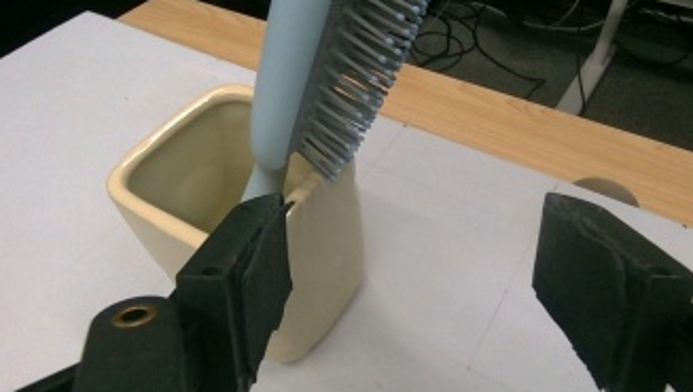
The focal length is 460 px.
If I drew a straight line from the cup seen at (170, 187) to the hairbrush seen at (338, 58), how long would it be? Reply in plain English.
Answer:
Somewhere around 11.5 cm.
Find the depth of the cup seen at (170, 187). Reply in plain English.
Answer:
22.0 cm from the camera.
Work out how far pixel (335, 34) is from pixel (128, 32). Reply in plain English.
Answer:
Around 42.9 cm.
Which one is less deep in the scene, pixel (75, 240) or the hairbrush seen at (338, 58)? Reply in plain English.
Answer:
The hairbrush seen at (338, 58) is the nearer one.
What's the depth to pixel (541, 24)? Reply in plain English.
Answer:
Its depth is about 164.9 cm.
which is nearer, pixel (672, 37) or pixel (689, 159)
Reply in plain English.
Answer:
Pixel (689, 159), I think.
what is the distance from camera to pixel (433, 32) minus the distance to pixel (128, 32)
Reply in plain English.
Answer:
120.3 cm farther.
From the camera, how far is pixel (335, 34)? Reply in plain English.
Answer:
Close to 14.1 cm.
